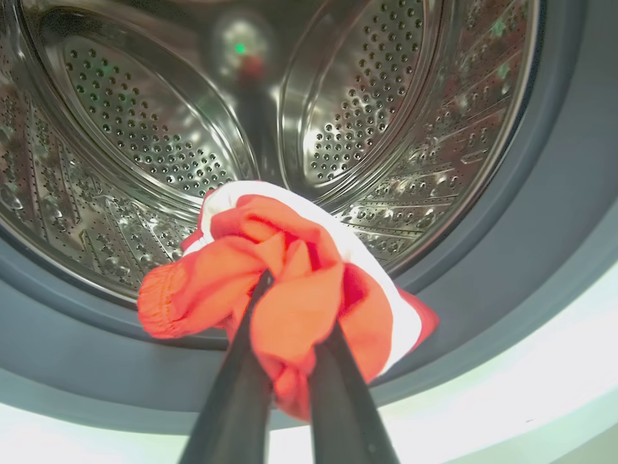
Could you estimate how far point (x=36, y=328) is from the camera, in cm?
Roughly 17.7 centimetres
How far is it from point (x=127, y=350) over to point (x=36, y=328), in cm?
Roughly 5.6 centimetres
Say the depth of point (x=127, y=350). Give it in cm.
Roughly 19.8 centimetres
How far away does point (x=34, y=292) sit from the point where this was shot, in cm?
Roughly 19.3 centimetres
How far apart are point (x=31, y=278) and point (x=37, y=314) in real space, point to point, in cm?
Roughly 3.1 centimetres
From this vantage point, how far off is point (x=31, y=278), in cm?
Roughly 19.8 centimetres
